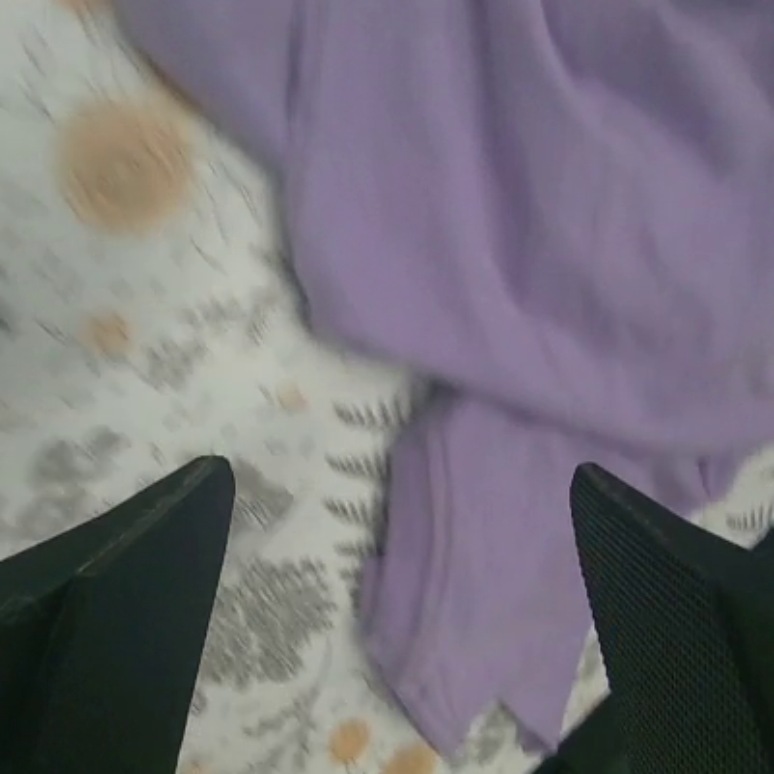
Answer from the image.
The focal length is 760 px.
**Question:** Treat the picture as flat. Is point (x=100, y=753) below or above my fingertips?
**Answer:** below

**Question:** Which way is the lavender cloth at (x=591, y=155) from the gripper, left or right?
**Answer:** right

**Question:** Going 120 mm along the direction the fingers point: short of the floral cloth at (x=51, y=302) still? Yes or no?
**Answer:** no

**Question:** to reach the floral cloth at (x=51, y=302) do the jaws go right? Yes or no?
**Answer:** no

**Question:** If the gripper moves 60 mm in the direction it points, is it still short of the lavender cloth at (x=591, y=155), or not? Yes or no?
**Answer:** yes

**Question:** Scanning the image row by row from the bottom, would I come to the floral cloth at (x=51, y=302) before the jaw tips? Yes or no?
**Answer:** no

